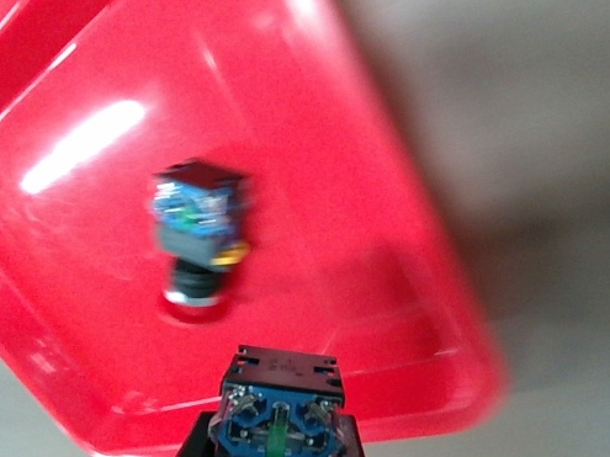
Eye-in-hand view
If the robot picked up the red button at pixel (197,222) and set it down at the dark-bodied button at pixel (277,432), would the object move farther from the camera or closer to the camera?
closer
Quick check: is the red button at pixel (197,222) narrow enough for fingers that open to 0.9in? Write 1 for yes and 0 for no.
0
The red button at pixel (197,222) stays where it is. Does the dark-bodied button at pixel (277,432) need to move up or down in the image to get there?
up
